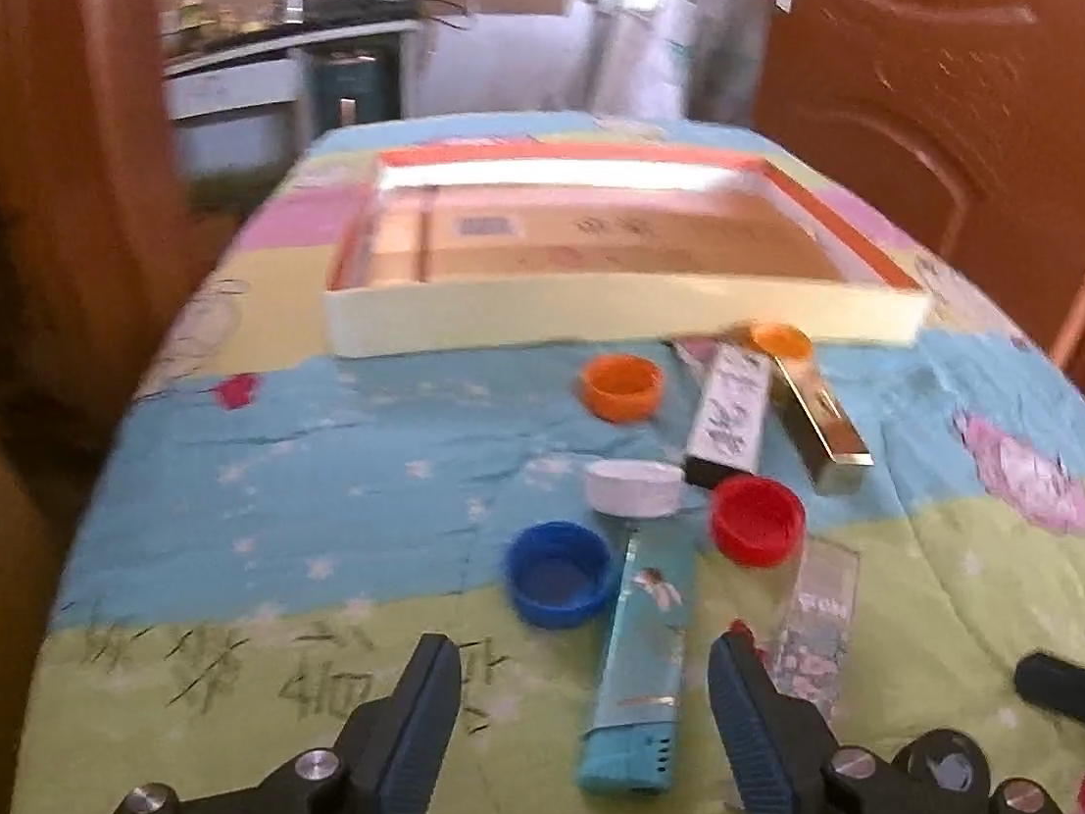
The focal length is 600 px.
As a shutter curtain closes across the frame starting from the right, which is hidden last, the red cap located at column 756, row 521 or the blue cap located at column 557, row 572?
The blue cap.

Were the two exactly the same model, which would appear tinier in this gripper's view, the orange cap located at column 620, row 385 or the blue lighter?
The orange cap.

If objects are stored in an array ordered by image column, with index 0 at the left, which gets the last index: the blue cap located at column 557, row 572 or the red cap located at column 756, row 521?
The red cap.

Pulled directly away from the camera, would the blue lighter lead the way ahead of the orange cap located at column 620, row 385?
No.

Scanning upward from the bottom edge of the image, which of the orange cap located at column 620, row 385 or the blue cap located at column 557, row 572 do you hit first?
The blue cap.

